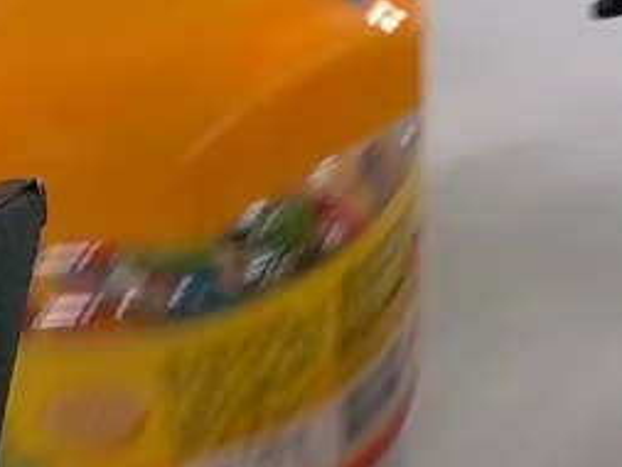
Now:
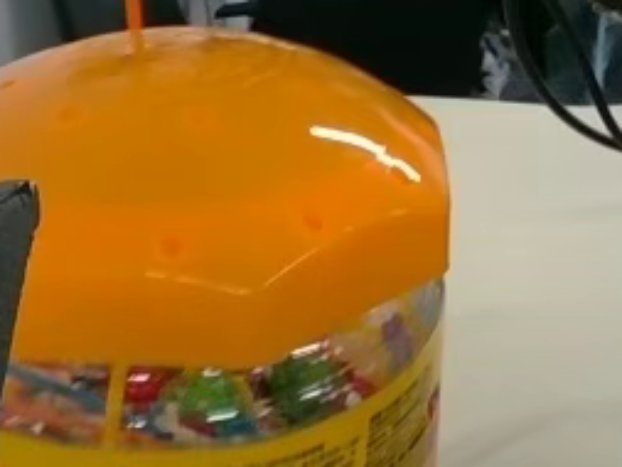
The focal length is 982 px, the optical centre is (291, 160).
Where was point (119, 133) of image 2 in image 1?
out of view
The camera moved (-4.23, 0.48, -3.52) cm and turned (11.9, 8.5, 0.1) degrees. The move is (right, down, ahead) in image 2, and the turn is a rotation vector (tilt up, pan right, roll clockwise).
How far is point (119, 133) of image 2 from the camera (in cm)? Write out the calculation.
Match in image 1: out of view, so can't triangulate
Depth ≈ 19.9 cm
